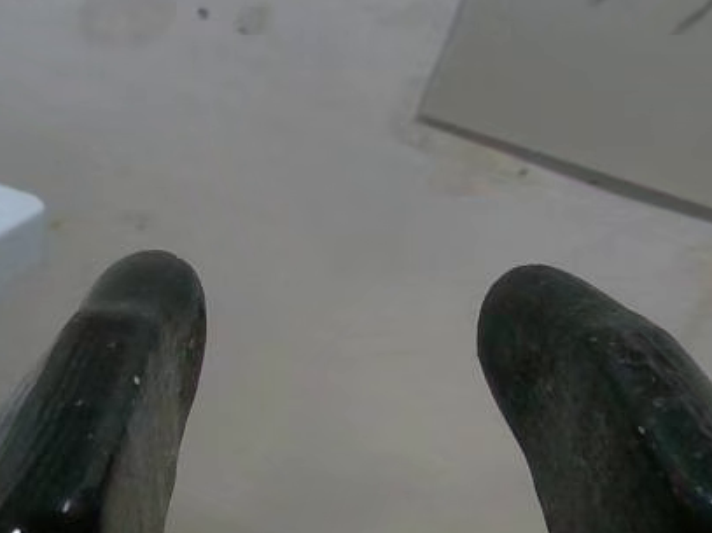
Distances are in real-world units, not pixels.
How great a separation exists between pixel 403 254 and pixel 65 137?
0.303 metres

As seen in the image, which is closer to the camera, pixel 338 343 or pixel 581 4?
pixel 581 4

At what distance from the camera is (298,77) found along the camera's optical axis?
554mm

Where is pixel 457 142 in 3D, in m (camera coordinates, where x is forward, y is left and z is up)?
(0.564, -0.079, 0.098)

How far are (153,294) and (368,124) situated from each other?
0.496m

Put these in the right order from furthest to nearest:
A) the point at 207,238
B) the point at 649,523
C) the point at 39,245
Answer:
the point at 207,238
the point at 39,245
the point at 649,523

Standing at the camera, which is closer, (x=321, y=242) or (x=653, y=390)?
(x=653, y=390)

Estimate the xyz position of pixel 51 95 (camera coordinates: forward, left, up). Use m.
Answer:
(0.570, 0.254, 0.143)

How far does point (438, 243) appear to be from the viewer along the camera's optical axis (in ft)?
1.961

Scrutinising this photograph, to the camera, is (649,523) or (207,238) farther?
(207,238)

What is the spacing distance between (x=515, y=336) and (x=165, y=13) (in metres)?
0.520

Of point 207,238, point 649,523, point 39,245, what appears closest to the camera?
point 649,523

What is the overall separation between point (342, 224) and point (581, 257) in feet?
0.642

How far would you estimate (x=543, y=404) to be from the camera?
8.8cm

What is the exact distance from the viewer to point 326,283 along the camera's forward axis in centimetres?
61.8

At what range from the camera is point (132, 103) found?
56.9 cm

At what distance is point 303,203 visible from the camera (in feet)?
1.943

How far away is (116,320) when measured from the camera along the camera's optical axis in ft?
0.240

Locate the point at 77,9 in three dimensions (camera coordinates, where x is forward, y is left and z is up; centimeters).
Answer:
(54.3, 22.2, 20.6)

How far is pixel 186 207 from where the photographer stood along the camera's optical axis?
23.62 inches

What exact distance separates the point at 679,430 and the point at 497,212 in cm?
52.8

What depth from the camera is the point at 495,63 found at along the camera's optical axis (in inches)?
21.15

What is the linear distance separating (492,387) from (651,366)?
0.034 m
